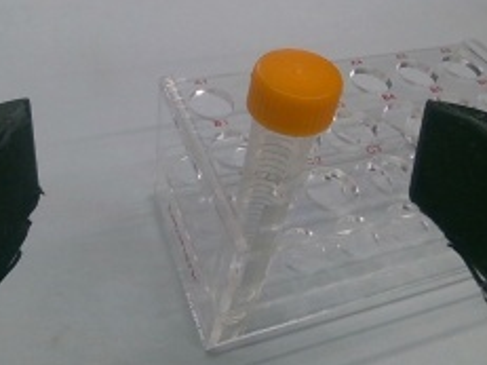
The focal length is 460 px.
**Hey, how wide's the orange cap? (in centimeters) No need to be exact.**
2 cm

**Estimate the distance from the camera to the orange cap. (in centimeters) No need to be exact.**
10 cm

